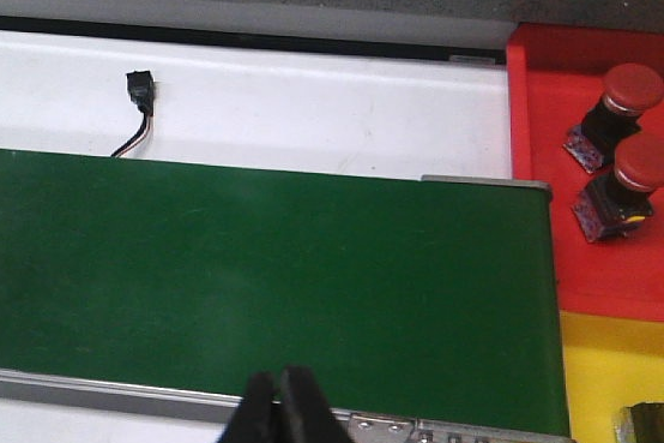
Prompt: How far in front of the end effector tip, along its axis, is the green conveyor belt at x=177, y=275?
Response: 0.225 m.

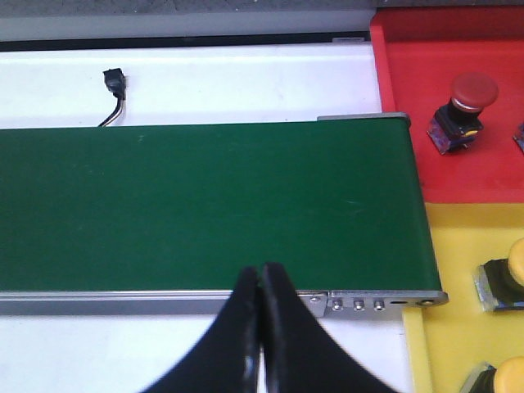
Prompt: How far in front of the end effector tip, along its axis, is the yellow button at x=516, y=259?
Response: 0.142 m.

